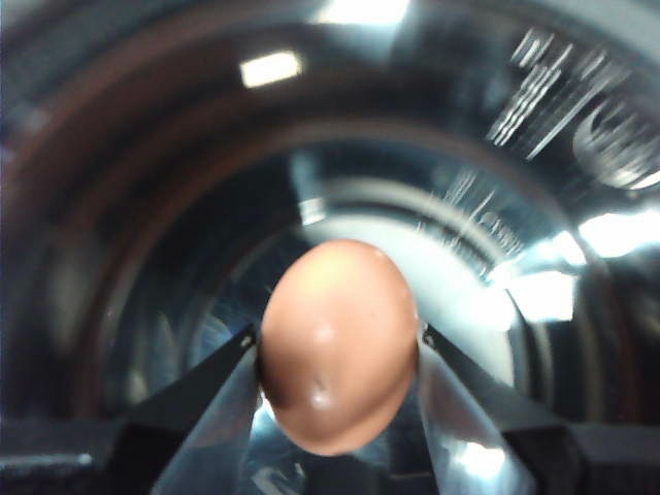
Distance from camera to the shiny steel bowl seen at (494, 185): does it exceed 0.3 meters?
Answer: Nope.
How distant is the reddish-brown egg seen at (338, 344) from the spot at (420, 177)?
Answer: ~0.110 meters.
is the spot at (319, 234) nearer to camera compared to the spot at (621, 109)
Answer: Nope.
